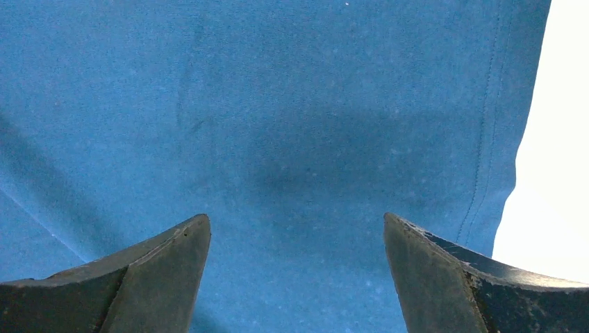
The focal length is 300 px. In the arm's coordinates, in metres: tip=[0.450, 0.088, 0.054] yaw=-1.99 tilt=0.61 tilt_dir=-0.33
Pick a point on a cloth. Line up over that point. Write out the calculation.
Cloth: at (291, 117)
Going straight down, the gripper lands at: (300, 202)
Offset right in the picture ≈ -0.005 m
Offset up in the picture ≈ 0.050 m
Picture right, in the arm's axes = (cos(yaw), sin(yaw)) = (cos(-1.99), sin(-1.99)) = (-0.407, -0.913)
Picture up, in the arm's axes = (-sin(yaw), cos(yaw)) = (0.913, -0.407)
Move = offset right × picture right + offset up × picture up = -0.005 × (-0.407, -0.913) + 0.050 × (0.913, -0.407) = (0.048, -0.016) m
New position = tip + move = (0.450, 0.088) + (0.048, -0.016) = (0.498, 0.072) m
Distance to move = √(0.048² + (-0.016)²) = 0.051 m
Lined up already (within 0.02 m)? 0.051 ≥ 0.02, so no
